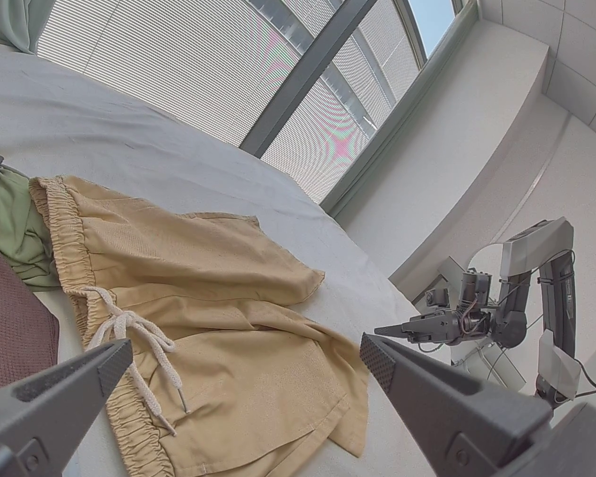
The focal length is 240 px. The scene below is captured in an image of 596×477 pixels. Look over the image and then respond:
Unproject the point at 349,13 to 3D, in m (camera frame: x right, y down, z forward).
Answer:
(0.377, -1.296, 1.118)

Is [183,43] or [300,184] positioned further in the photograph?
[300,184]

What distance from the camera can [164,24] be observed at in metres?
0.704

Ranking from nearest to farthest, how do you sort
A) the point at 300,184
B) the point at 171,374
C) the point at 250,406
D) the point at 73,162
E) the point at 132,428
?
1. the point at 132,428
2. the point at 171,374
3. the point at 250,406
4. the point at 73,162
5. the point at 300,184

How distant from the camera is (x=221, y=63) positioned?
3.323 feet

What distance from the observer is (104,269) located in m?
0.169

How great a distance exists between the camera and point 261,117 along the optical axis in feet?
4.582

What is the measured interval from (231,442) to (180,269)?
0.542 feet

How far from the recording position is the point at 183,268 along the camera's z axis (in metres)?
0.226

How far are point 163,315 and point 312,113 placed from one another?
1.611 meters

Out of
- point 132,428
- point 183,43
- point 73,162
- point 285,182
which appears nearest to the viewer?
point 132,428

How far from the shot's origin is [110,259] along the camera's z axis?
170 millimetres

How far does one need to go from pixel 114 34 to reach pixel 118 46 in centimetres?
5.8

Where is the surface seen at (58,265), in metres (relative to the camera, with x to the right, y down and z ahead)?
(-0.186, 0.026, 0.135)

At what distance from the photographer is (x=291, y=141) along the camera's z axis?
5.160 feet

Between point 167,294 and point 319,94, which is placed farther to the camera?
point 319,94

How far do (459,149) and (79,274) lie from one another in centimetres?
233.0

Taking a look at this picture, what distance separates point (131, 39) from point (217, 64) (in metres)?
0.445

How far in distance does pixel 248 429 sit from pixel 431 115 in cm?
238.9

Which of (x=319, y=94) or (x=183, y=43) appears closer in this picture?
(x=183, y=43)

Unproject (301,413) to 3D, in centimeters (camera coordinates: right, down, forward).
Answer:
(1.1, 19.0, 24.1)

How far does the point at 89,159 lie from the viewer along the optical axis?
29.2 centimetres

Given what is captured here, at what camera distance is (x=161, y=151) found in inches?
20.69
